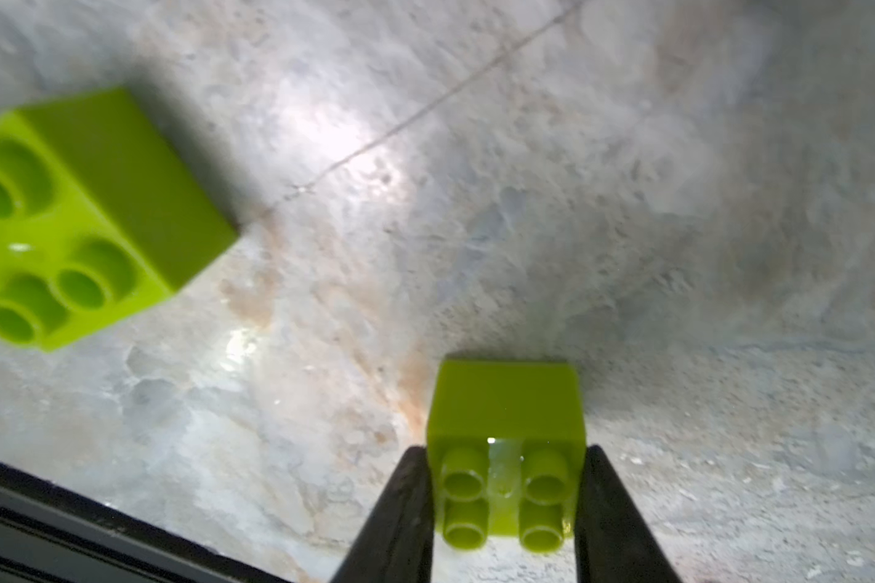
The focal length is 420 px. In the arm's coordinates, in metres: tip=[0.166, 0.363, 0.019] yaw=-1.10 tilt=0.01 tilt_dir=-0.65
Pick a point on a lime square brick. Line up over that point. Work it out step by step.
Lime square brick: pixel (507, 404)
Going straight down, the gripper lands at: (500, 469)
Offset right in the picture: about 0.002 m
Offset up in the picture: about 0.019 m
Picture right, in the arm's axes = (cos(yaw), sin(yaw)) = (cos(-1.10), sin(-1.10)) = (0.454, -0.891)
Picture up, in the arm's axes = (-sin(yaw), cos(yaw)) = (0.891, 0.454)
Move = offset right * picture right + offset up * picture up = 0.002 * (0.454, -0.891) + 0.019 * (0.891, 0.454) = (0.018, 0.007) m
Target = tip + move = (0.166, 0.363) + (0.018, 0.007) = (0.184, 0.370) m
Distance to move = sqrt(0.018^2 + 0.007^2) = 0.019 m
Lined up before the move (within 0.02 m)? 0.019 < 0.02, so yes
